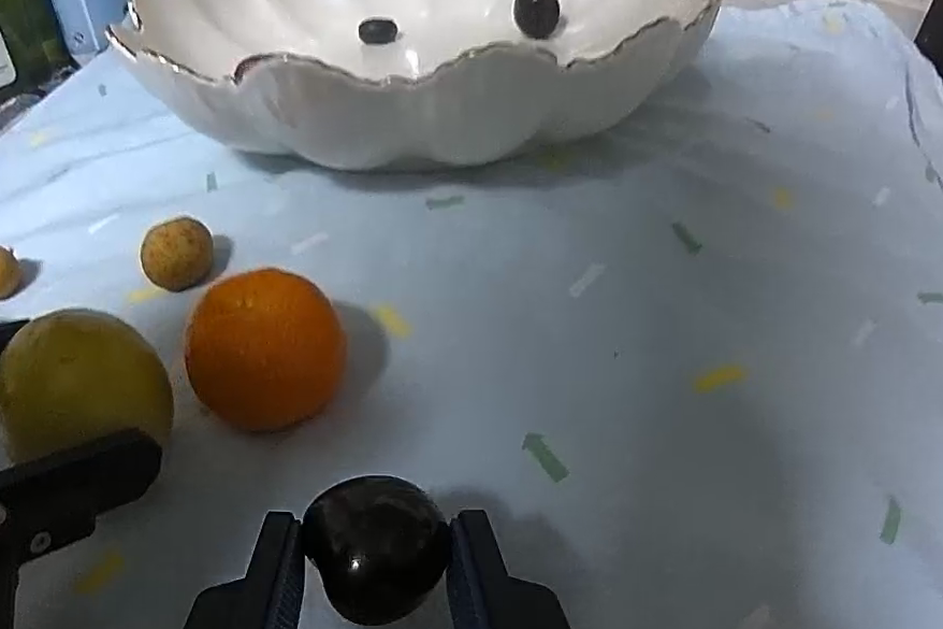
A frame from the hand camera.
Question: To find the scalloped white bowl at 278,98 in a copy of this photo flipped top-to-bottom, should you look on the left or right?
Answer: left

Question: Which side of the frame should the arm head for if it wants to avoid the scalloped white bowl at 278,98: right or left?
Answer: right

